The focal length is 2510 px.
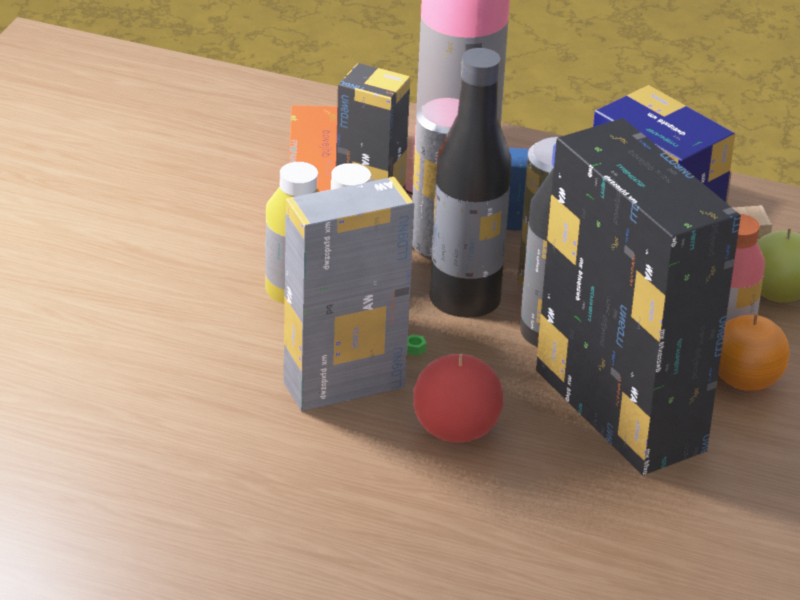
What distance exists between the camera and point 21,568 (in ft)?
5.94

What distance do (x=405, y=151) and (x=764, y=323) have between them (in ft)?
1.06

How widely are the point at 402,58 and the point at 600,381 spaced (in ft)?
6.16

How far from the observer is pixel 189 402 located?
197.2 centimetres

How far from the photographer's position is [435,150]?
2.07 metres

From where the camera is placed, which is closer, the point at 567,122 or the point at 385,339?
the point at 385,339

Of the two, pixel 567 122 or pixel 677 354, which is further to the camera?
pixel 567 122

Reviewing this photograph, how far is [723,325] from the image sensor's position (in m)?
1.87

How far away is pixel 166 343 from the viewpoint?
203.2cm

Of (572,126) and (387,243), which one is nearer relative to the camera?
(387,243)

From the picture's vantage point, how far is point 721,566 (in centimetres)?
184.1

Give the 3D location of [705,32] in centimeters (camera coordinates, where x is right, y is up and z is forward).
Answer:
(46.9, 41.0, 385.5)

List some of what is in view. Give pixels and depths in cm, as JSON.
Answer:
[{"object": "nut", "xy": [416, 345], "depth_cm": 202.8}]

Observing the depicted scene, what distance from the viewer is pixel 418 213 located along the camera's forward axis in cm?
212.1

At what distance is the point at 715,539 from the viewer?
1864 millimetres

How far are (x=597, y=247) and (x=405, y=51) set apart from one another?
192.6 centimetres

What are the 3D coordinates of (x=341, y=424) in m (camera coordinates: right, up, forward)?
(-0.046, -0.097, 1.957)

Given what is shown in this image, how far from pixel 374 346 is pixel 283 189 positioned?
164 millimetres
